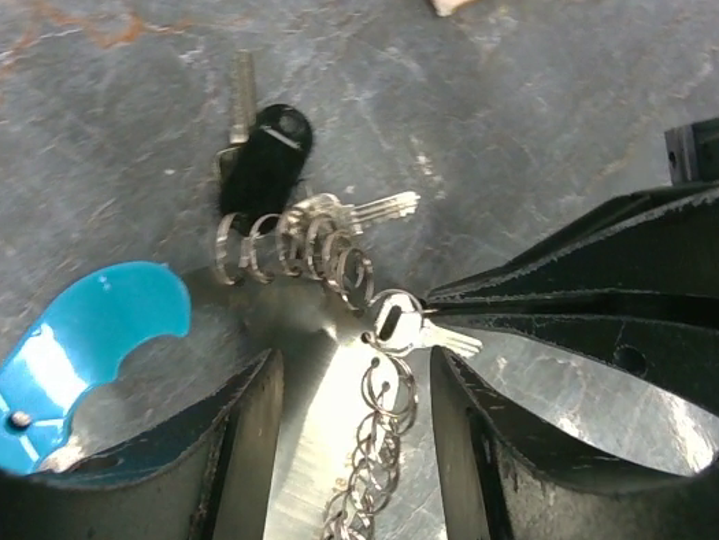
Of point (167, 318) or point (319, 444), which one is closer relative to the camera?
point (167, 318)

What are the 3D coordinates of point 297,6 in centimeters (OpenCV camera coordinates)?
(-2.2, -9.4, 19.4)

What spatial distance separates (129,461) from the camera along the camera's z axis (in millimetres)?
74

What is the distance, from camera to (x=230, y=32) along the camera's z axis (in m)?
0.184

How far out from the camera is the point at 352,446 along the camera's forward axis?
194mm

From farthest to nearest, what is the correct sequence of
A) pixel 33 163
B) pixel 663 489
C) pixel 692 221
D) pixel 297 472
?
pixel 297 472
pixel 33 163
pixel 692 221
pixel 663 489

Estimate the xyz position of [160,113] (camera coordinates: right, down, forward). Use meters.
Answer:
(-0.064, -0.050, 0.174)

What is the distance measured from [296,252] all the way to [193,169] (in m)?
0.043

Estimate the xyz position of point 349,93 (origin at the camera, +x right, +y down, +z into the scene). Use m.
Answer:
(-0.004, -0.065, 0.201)

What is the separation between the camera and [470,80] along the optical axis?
22.3 cm

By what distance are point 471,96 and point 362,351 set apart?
0.372ft

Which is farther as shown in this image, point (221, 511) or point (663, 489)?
point (221, 511)

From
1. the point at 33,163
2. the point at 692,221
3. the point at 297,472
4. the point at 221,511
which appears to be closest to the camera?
the point at 221,511

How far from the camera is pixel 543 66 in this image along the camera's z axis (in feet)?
0.783

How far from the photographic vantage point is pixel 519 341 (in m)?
0.227

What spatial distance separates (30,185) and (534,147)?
191 millimetres

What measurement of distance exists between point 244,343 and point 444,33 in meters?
0.145

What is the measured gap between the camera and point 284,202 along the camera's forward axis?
0.186 m

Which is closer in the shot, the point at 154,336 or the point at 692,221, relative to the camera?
the point at 692,221

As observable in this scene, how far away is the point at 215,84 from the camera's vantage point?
18.1 centimetres

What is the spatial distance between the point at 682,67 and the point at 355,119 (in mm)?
190

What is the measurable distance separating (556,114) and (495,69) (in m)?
0.037

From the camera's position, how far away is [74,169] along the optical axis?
0.535ft
